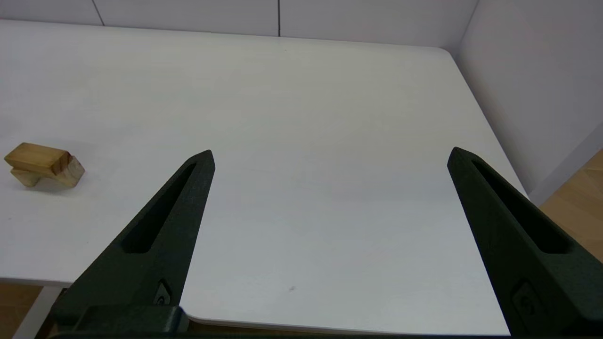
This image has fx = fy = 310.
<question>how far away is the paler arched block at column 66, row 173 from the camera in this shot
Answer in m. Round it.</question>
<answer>Its depth is about 0.34 m.</answer>
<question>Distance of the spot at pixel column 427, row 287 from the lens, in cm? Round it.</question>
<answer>Close to 28 cm.</answer>
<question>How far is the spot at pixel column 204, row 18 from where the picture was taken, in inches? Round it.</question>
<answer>It's about 25 in away.</answer>
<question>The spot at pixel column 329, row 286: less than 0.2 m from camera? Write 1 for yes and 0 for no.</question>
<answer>0</answer>
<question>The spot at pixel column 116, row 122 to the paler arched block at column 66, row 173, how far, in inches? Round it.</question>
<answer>Somewhere around 5 in.</answer>
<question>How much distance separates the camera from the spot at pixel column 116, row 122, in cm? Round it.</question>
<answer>I'd estimate 44 cm.</answer>
